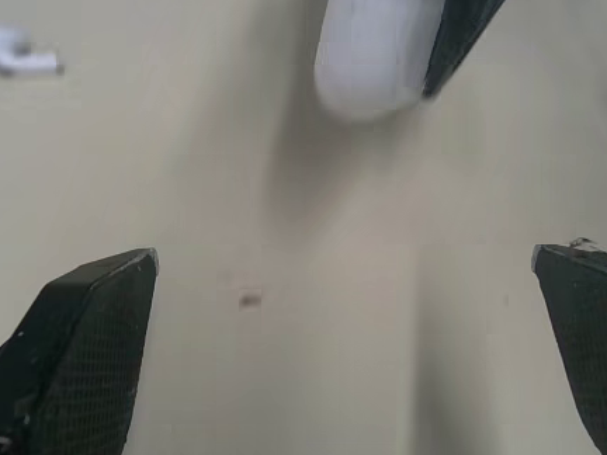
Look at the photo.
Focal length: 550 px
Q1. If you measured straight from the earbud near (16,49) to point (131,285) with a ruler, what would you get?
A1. 161 millimetres.

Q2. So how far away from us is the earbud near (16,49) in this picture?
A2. 205 millimetres.

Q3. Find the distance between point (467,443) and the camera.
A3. 125 millimetres.

